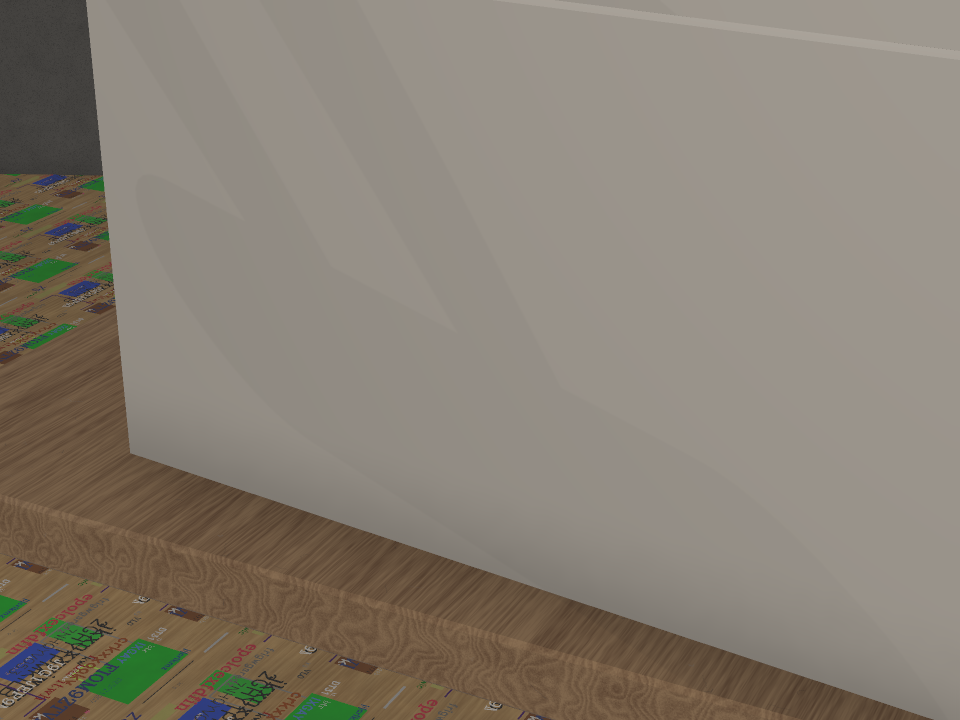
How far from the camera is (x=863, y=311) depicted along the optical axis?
51.6 centimetres

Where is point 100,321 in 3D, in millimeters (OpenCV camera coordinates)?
(-200, -20, 875)

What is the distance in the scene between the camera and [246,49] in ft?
2.026

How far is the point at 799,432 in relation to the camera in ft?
1.783

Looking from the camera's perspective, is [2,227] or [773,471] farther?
[2,227]

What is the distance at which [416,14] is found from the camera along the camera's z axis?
57.0 cm

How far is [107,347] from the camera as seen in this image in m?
0.843

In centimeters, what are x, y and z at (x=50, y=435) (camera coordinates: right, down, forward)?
(-19.4, 3.4, 75.1)

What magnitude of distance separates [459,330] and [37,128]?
3.099 meters

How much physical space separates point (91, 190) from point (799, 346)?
3.087 m

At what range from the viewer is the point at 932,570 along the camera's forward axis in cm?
53.4

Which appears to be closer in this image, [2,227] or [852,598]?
[852,598]

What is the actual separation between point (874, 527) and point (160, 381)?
0.316m

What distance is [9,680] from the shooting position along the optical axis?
184.2 cm

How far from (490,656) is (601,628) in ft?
0.137

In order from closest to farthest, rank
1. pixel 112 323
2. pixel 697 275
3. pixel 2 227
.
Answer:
pixel 697 275 < pixel 112 323 < pixel 2 227

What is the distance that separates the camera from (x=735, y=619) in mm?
584

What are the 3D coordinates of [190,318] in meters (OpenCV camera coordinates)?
(-0.119, -0.017, 0.684)

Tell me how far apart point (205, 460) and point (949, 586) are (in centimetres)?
32.2

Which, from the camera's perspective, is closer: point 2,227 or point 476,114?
point 476,114

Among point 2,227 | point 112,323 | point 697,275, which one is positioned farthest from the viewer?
point 2,227

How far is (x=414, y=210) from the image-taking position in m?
0.600

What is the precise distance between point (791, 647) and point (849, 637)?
0.075 ft
